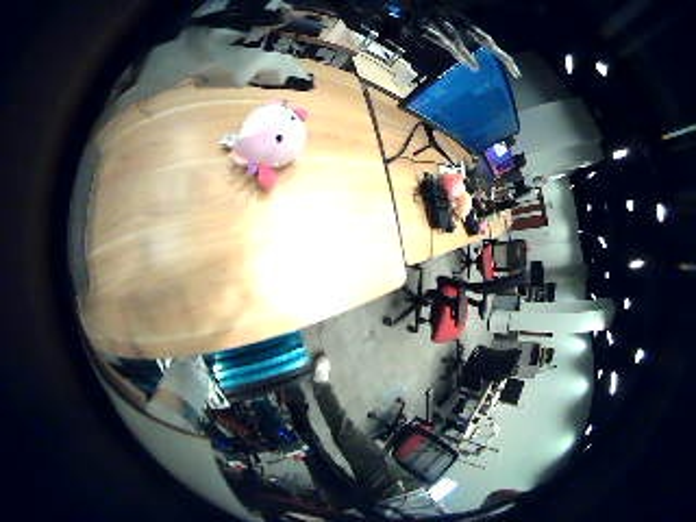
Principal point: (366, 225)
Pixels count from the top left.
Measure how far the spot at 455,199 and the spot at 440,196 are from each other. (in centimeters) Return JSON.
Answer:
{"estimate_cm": 16.8}
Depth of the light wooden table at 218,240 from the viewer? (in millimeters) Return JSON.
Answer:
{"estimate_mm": 200}
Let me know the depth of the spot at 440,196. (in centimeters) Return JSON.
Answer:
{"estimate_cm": 58.5}
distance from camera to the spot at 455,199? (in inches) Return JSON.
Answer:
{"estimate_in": 27.0}
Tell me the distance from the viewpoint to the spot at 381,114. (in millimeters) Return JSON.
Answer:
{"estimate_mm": 539}
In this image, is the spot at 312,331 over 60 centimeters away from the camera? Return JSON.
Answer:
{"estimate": true}
